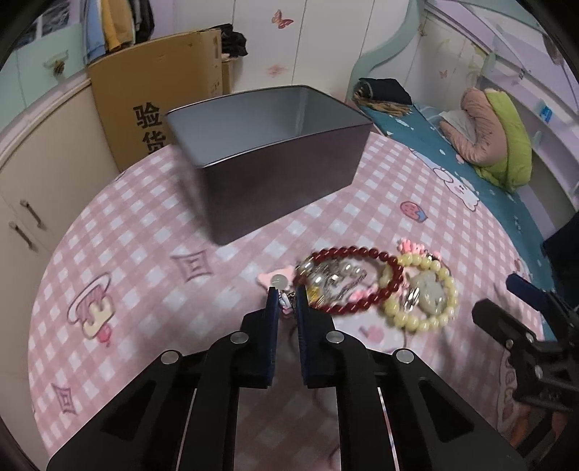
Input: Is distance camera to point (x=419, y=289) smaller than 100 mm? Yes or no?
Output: No
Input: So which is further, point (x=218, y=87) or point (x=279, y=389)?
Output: Point (x=218, y=87)
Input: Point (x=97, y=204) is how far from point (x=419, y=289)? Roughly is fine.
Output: About 299 mm
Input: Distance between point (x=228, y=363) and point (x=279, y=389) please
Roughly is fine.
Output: About 64 mm
